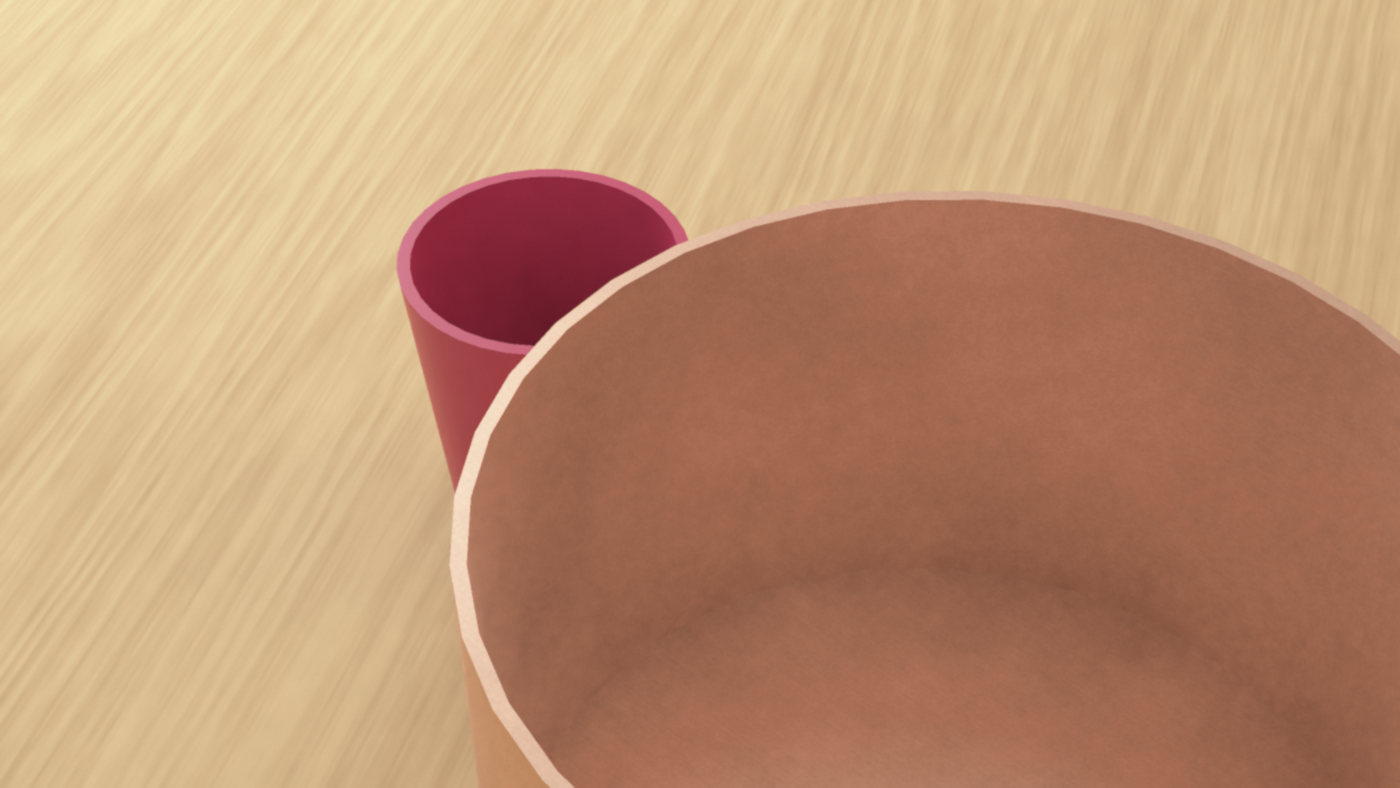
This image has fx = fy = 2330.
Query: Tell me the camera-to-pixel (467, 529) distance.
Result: 0.423 m
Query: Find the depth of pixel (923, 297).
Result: 0.515 m
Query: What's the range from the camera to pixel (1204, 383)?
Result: 0.508 m
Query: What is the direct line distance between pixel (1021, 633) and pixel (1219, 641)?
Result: 0.046 m
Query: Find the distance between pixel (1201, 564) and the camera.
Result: 0.537 m
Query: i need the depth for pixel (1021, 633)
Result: 0.555 m
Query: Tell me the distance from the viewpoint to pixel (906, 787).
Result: 0.520 m
